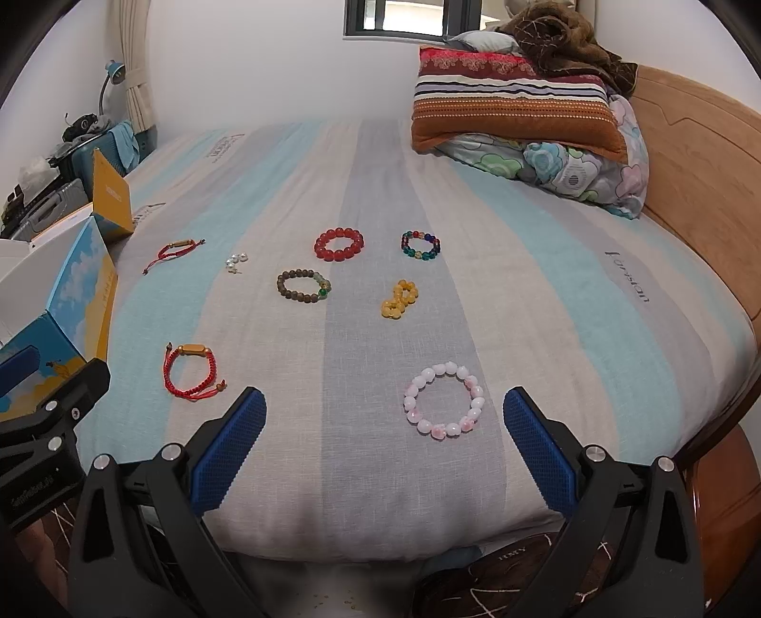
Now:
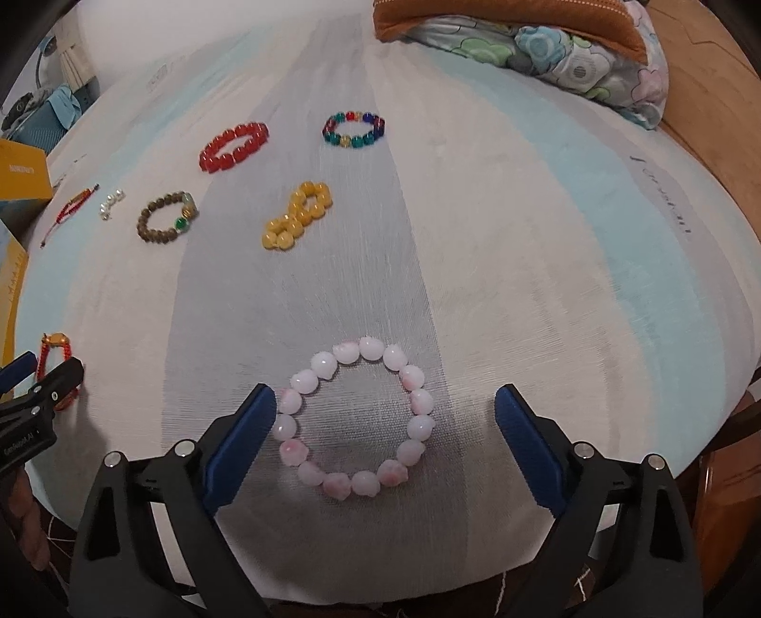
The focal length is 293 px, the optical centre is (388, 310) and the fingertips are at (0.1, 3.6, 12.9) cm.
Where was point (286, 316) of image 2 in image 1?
[402, 351]
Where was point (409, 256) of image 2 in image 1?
[464, 325]
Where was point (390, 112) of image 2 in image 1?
[440, 231]
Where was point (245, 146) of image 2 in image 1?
[351, 247]
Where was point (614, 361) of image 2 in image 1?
[578, 380]
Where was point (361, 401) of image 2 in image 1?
[446, 393]
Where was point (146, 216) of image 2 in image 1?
[282, 280]
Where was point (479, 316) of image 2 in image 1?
[501, 356]
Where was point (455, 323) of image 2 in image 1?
[489, 358]
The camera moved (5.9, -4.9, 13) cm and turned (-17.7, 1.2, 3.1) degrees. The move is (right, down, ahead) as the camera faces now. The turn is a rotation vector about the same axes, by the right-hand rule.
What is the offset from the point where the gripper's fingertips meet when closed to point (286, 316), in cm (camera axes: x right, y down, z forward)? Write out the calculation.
Same point in image 1: (402, 351)
Lens distortion: small
Without the rotation = (402, 351) rotated by (17.7, -1.2, -3.1) degrees = (396, 259)
Disparity in x = 396 - 286 = 110 px
Pixels from centre = 396 - 388 = 8 px
Depth = (focal length * move right - pixels from centre * move ahead) / disparity = (293 * 5.9 - 8 * 13) / 110 = (1728.7 - 104) / 110 = 1624.7 / 110 = 14.8 cm
Right of the camera ~ -5.4 cm
Down from the camera ~ 0.3 cm
From the fingertips = (right, down, depth) - fingertips = (-5.4, 0.3, 14.8) - (0.1, 3.6, 12.9) = (-5.5, -3.3, 1.9) cm
If I closed now, would that point be between the fingertips? no
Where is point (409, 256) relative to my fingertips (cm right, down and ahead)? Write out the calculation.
Same point in image 1: (464, 325)
Lens distortion: small
Without the rotation = (464, 325) rotated by (17.7, -1.2, -3.1) degrees = (458, 229)
Disparity in x = 458 - 409 = 49 px
Pixels from centre = 458 - 388 = 70 px
Depth = (focal length * move right - pixels from centre * move ahead) / disparity = (293 * 5.9 - 70 * 13) / 49 = (1728.7 - 910) / 49 = 818.7 / 49 = 16.7 cm
Right of the camera = (x - centre x) * depth / focal length = (409 - 388) * 16.7 / 293 = 1.2 cm
Down from the camera = (y - centre y) * depth / focal length = (256 - 310) * 16.7 / 293 = -3.1 cm
From the fingertips = (right, down, depth) - fingertips = (1.2, -3.1, 16.7) - (0.1, 3.6, 12.9) = (1.1, -6.7, 3.8) cm
If I closed now, would that point be between the fingertips? no
